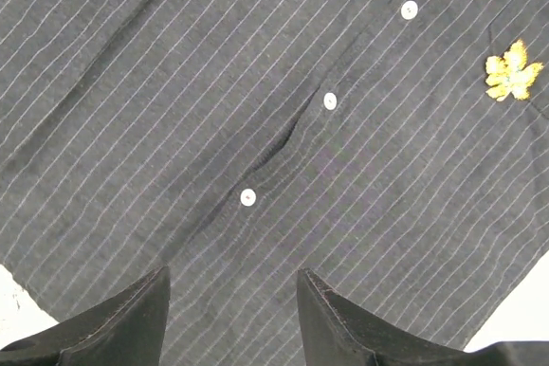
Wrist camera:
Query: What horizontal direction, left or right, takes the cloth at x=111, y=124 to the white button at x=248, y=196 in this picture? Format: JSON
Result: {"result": "right"}
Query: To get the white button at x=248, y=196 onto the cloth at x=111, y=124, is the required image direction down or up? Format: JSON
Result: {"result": "up"}
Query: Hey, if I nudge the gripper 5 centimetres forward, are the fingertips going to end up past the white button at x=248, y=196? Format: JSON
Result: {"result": false}
